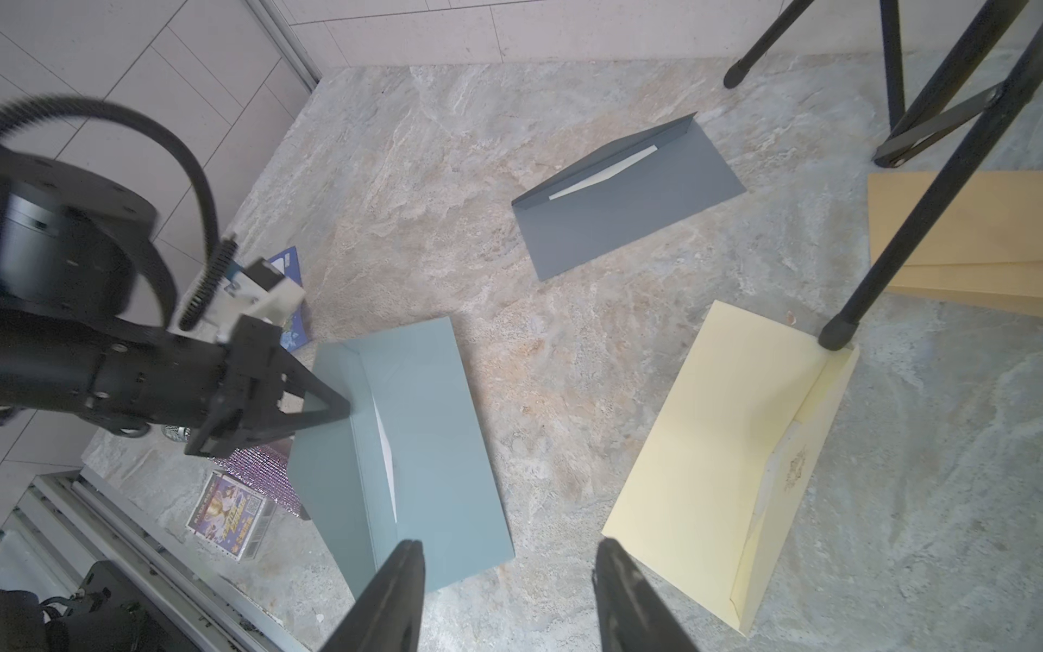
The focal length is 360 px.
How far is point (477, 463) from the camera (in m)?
0.341
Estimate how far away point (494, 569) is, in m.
0.316
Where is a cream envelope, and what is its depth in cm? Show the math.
Position in the image: (727, 469)
Opposite edges: (674, 585), (778, 323)
Span in pixels = sqrt((778 - 674)^2 + (585 - 323)^2) = 282 px
Physical span: about 22.1 cm
Distance from the camera = focal length * physical span / span in pixels = 360 * 22.1 / 282 = 28.2 cm
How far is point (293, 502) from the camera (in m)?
0.354
